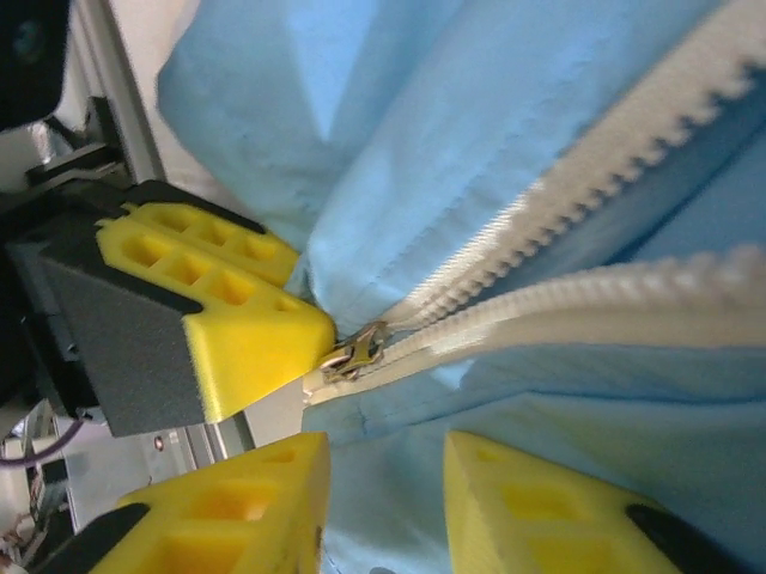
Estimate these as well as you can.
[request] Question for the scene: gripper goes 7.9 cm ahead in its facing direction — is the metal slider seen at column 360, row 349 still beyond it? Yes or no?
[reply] No
